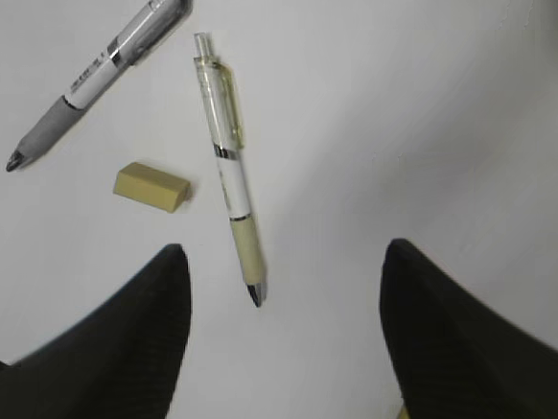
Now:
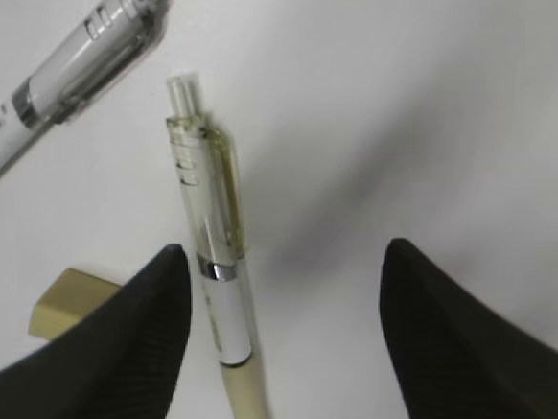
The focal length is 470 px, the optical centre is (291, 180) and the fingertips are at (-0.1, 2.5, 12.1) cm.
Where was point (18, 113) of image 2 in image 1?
[110, 57]
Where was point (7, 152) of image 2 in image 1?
[103, 81]
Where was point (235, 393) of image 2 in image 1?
[238, 239]
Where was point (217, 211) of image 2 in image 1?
[225, 116]
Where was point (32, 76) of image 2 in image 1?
[118, 35]
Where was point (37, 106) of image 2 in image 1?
[121, 52]
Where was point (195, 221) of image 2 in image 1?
[211, 119]
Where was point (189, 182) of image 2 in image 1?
[207, 95]
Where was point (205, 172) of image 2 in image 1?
[217, 89]
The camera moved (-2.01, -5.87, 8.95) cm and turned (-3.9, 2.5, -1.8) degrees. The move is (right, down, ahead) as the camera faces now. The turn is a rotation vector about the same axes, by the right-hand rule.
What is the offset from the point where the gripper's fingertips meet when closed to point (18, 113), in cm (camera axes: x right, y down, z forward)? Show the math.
Same point in image 1: (110, 57)
Lens distortion: small
Without the rotation = (110, 57) rotated by (3.9, -2.5, 1.8) degrees = (87, 13)
Disparity in y = 13 - 113 = -100 px
Pixels from centre = 13 - 180 = -167 px
Depth = (focal length · move down - pixels from centre · move ahead) / disparity = (470 · (-5.87) - (-167) · 8.95) / (-100) = (-2758.9 - (-1494.65)) / (-100) = -1264.25 / (-100) = 12.6 cm
Right of the camera = (x - centre x) · depth / focal length = (18 - 291) · 12.6 / 470 = -7.3 cm
Down from the camera = (y - centre y) · depth / focal length = (113 - 180) · 12.6 / 470 = -1.8 cm
Offset = (right, down, depth) - fingertips = (-7.3, -1.8, 12.6) - (-0.1, 2.5, 12.1) = (-7.2, -4.3, 0.5) cm
Between the fingers? no
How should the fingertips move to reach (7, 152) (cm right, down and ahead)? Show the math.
Same point in image 1: (103, 81)
Lens distortion: small
Without the rotation = (103, 81) rotated by (3.9, -2.5, 1.8) degrees = (79, 38)
Disparity in y = 38 - 152 = -114 px
Pixels from centre = 38 - 180 = -142 px
Depth = (focal length · move down - pixels from centre · move ahead) / disparity = (470 · (-5.87) - (-142) · 8.95) / (-114) = (-2758.9 - (-1270.9)) / (-114) = -1488 / (-114) = 13.1 cm
Right of the camera = (x - centre x) · depth / focal length = (7 - 291) · 13.1 / 470 = -7.9 cm
Down from the camera = (y - centre y) · depth / focal length = (152 - 180) · 13.1 / 470 = -0.8 cm
Offset = (right, down, depth) - fingertips = (-7.9, -0.8, 13.1) - (-0.1, 2.5, 12.1) = (-7.8, -3.3, 1.0) cm
Between the fingers? no
